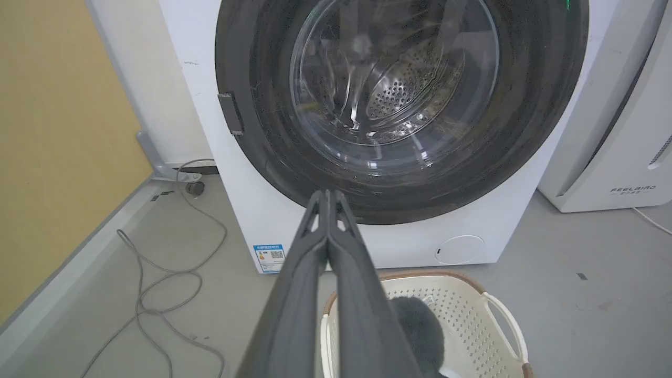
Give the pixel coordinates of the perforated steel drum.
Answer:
(393, 100)

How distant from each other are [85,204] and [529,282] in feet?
4.13

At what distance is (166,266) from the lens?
74.8cm

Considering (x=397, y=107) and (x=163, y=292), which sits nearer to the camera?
(x=397, y=107)

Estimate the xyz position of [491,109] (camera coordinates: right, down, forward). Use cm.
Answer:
(24.2, -11.4, 38.1)

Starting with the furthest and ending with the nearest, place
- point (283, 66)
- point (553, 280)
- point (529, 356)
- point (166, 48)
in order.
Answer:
point (166, 48), point (553, 280), point (529, 356), point (283, 66)

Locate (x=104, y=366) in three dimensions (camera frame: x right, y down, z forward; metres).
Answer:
(-0.509, 0.408, 0.535)

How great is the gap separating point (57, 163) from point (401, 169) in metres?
0.90

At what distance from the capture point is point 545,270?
637 mm

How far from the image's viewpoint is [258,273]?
0.70 metres

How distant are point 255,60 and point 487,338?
1.899 ft

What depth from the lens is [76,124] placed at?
0.71m

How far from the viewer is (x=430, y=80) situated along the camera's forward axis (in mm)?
416

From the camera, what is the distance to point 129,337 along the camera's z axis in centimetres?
58.5

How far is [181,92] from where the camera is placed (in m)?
0.91

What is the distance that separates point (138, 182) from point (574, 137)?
144.4 centimetres

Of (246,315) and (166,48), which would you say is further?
(166,48)

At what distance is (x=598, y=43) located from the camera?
12.98 inches
